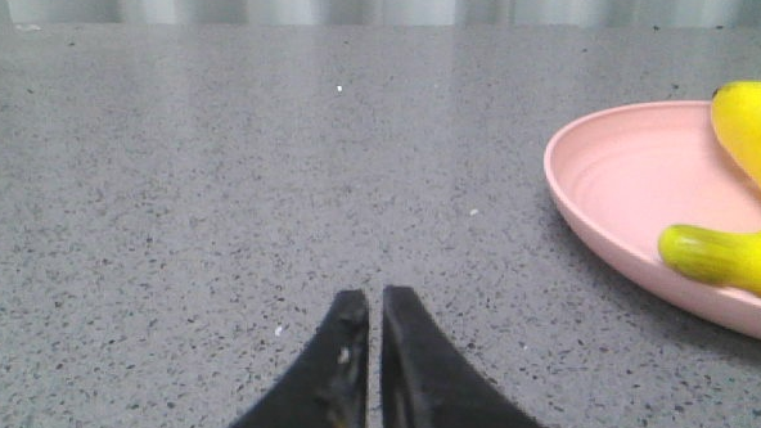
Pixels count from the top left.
### Estimate how much forward motion is left before the fingertips come level with the banana near (730, 257). Answer in inches. A rough figure will do. Just the number.
3

### Is the plate near (622, 189) rightward of where the gripper currently is? True or false?
true

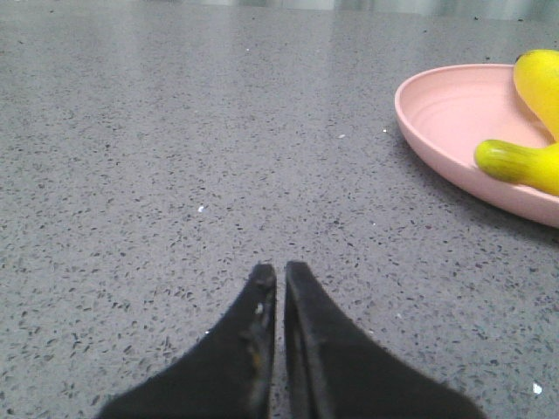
### Estimate how much forward motion is left before the fingertips come level with the banana near (524, 167). Answer in inches. A rough figure will do. Just the number.
3

### Is the banana near (524, 167) rightward of where the gripper currently is? True or false?
true

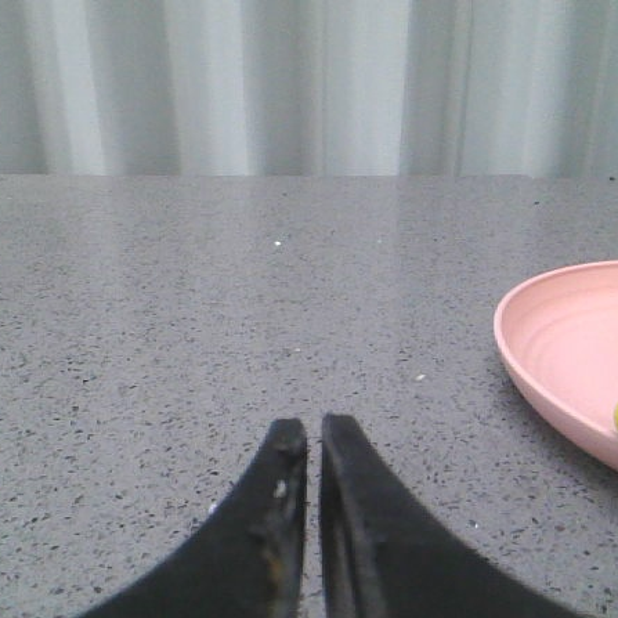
### Estimate how much forward motion is left before the fingertips come level with the pink plate near (575, 346). Answer in inches. A rough figure will do. Just the number.
8

### Is the pink plate near (575, 346) rightward of where the gripper currently is? True or false?
true

